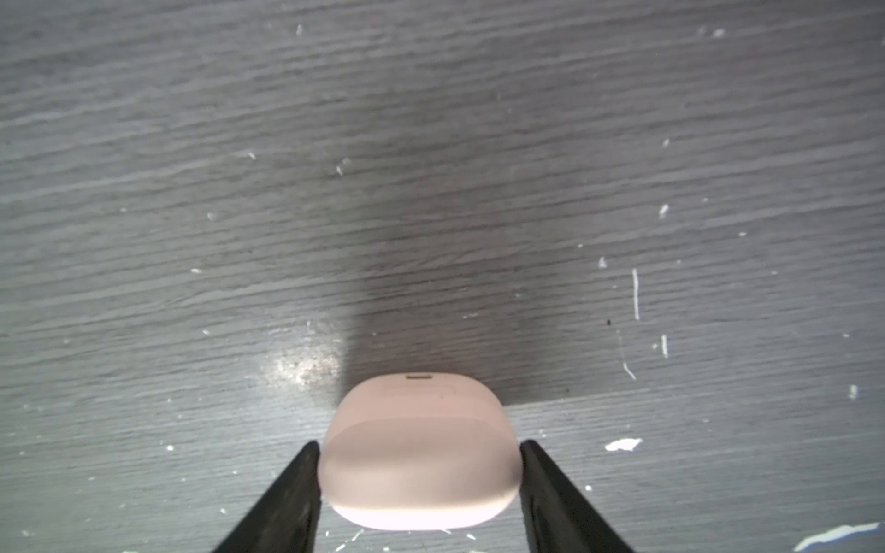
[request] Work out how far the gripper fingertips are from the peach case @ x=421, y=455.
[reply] 0.012 meters
